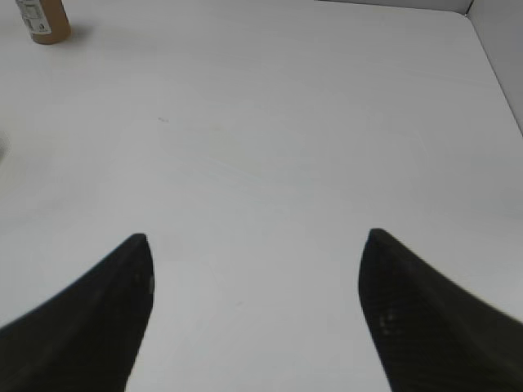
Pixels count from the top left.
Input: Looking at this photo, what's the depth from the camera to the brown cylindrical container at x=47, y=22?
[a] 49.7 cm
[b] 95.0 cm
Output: [a] 49.7 cm
